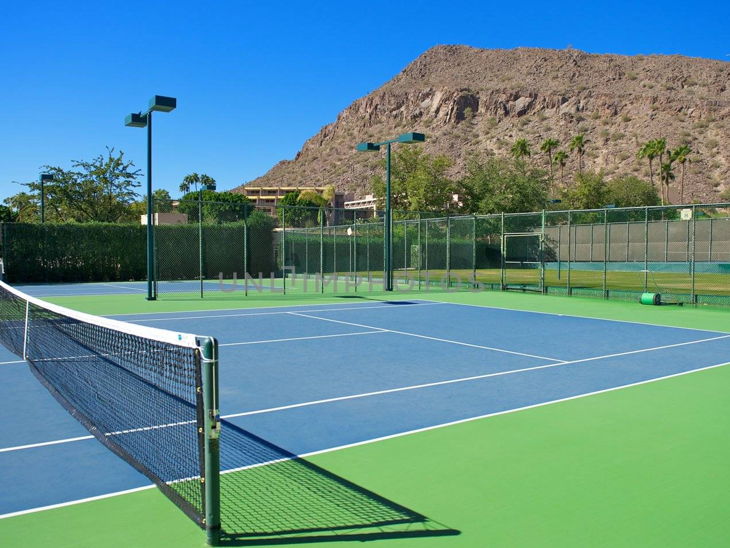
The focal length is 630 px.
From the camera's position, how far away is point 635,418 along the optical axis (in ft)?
19.9

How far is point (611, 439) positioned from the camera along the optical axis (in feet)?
17.8

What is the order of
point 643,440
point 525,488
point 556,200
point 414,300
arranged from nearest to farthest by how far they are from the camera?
1. point 525,488
2. point 643,440
3. point 414,300
4. point 556,200

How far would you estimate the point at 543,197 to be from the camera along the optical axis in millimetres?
51912

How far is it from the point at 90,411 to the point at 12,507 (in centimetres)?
212

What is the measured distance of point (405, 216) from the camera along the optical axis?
43.9 m

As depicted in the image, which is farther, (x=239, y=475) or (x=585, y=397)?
(x=585, y=397)

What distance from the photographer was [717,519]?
153 inches

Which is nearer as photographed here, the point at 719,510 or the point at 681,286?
the point at 719,510

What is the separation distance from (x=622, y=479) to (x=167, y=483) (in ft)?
10.5

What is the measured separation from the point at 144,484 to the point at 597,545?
294 centimetres

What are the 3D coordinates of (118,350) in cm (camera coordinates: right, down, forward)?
(-301, 93, 757)

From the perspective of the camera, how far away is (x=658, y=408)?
6459 mm

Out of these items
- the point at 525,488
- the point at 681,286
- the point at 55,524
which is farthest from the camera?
the point at 681,286

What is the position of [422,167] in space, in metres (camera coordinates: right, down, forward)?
(4.51, -8.28, 49.18)

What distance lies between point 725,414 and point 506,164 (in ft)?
188

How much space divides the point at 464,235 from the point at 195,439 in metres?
31.1

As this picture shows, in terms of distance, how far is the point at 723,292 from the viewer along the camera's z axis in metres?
23.2

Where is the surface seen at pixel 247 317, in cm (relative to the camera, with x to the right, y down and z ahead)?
(-274, 101, 1457)

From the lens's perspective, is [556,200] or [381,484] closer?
[381,484]

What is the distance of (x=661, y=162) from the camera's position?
79.1m

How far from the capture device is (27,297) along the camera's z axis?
352 inches

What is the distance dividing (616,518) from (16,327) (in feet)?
32.6
